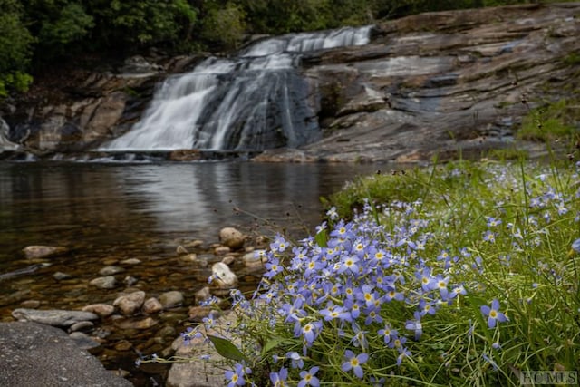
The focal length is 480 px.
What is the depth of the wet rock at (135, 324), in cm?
325.0
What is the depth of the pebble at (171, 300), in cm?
361.1
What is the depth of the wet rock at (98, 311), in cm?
342.4
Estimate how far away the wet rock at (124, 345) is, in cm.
295.5
